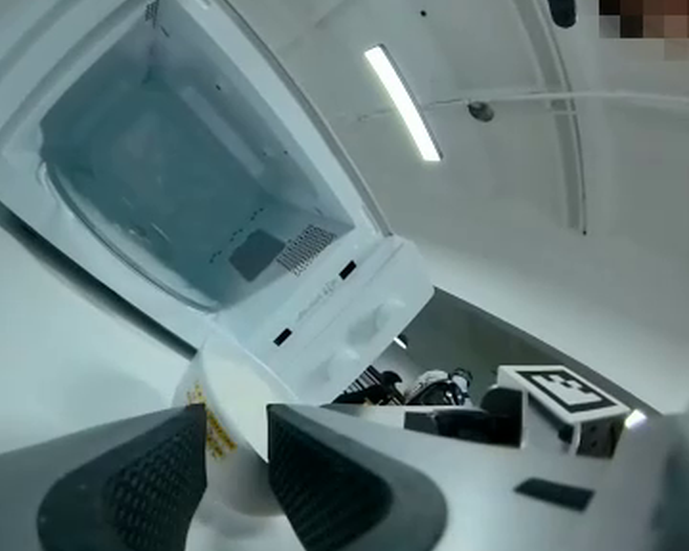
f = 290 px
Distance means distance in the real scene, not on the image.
> Judging from the image, how far is pixel (414, 58) from pixel (182, 349)? Tell me briefly.
Between pixel (414, 58) and pixel (182, 349), the distance is 138.0 inches.
> Which is nearer to the camera, would you say: pixel (224, 226) or pixel (414, 58)? Use a full sentence.
Of pixel (414, 58) and pixel (224, 226), the one nearer the lens is pixel (224, 226).
> From this vantage point, how far off is pixel (33, 43)? Tell me briefly.
Pixel (33, 43) appears at a camera distance of 2.5 inches.
> Next, the distance between pixel (330, 161) and pixel (416, 69). Tell me briefly.
As the crow flies, pixel (330, 161) to pixel (416, 69) is 133.5 inches.
